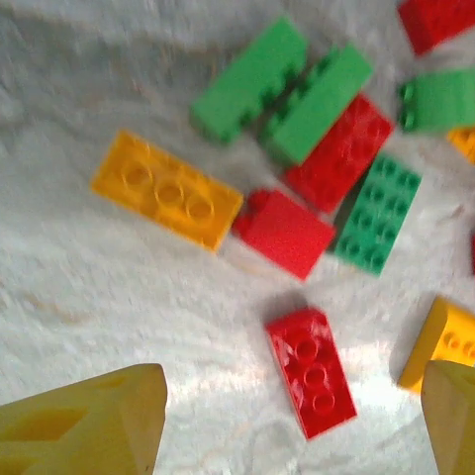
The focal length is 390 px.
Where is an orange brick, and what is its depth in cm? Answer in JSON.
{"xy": [442, 342], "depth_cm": 23.4}
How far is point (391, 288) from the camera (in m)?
0.243
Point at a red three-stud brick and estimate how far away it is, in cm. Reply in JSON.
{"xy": [311, 371], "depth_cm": 21.0}
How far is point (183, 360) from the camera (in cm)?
21.0
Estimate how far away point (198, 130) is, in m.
0.205
